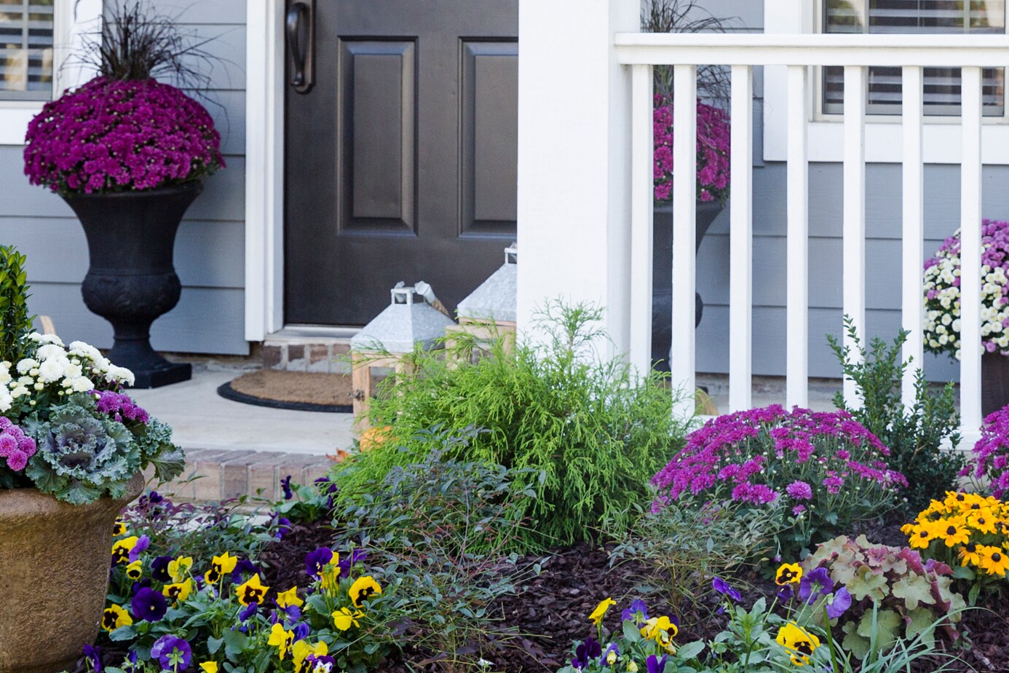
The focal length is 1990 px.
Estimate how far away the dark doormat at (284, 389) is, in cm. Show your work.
Edges: (218, 387), (352, 396)
Physical span ~ 35.1 cm
Span in the image = sqrt((352 - 218)**2 + (396 - 387)**2) = 134 px
Depth = focal length * physical span / span in the image = 1990 * 35.1 / 134 = 521.3 cm
